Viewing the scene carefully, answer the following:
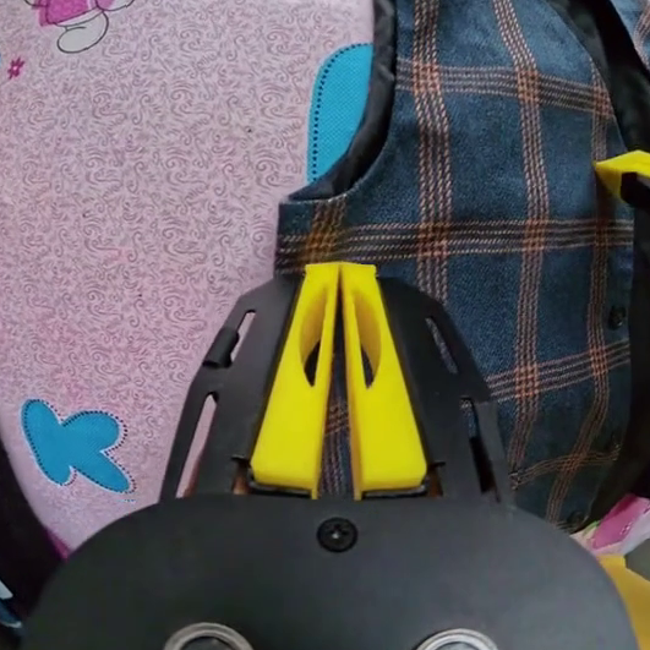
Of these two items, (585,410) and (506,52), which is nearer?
(506,52)

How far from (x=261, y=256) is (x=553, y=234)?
0.587ft

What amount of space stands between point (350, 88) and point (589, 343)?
0.24m

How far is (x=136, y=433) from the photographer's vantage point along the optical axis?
0.20m

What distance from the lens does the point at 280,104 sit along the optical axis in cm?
14.9

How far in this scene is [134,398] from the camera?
0.19m

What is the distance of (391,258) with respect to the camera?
0.18 m

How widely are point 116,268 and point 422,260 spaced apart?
0.548 feet

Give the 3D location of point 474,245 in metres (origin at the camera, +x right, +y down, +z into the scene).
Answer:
(0.085, -0.043, 0.181)

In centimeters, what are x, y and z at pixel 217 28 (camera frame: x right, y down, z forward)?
(-5.8, -15.2, 13.1)

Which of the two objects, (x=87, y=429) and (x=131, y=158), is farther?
(x=87, y=429)

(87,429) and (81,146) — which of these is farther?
(87,429)

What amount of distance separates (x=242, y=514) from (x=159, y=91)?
0.19 m

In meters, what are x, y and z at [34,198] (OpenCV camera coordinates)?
(-0.168, -0.065, 0.146)

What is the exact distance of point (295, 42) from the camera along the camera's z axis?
0.455 ft

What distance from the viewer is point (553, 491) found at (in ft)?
0.82

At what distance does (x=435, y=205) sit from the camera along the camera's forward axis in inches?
6.67

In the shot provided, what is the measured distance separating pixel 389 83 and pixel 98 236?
0.584 ft

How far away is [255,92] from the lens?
14.5 centimetres

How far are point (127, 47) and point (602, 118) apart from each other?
1.022 feet

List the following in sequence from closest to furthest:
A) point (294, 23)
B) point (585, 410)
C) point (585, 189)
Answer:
point (294, 23) → point (585, 189) → point (585, 410)

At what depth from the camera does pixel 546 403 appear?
0.22 m

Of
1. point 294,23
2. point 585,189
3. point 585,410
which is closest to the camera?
point 294,23
